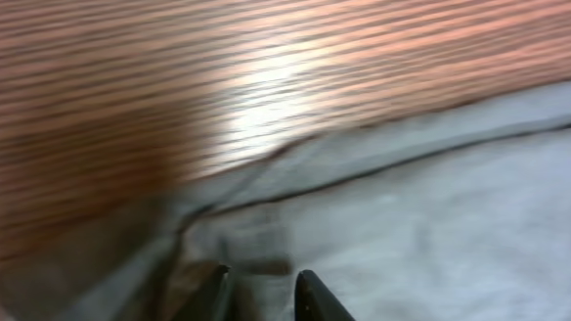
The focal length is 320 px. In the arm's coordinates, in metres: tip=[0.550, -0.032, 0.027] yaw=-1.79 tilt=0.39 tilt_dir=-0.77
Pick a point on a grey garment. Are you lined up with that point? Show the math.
Grey garment: pixel (418, 206)
Going straight down, the gripper lands at: (250, 249)
Offset right in the picture ~ 0.070 m
Offset up in the picture ~ 0.014 m
Picture right, in the arm's axes = (cos(yaw), sin(yaw)) = (cos(-1.79), sin(-1.79)) = (-0.217, -0.976)
Picture up, in the arm's axes = (-sin(yaw), cos(yaw)) = (0.976, -0.217)
Move = offset right * picture right + offset up * picture up = 0.070 * (-0.217, -0.976) + 0.014 * (0.976, -0.217) = (-0.002, -0.071) m
Goal = tip + move = (0.550, -0.032) + (-0.002, -0.071) = (0.548, -0.103) m
Length of the move = sqrt((-0.002)**2 + (-0.071)**2) = 0.071 m
Lined up (within 0.02 m)? 0.071 >= 0.02, so no
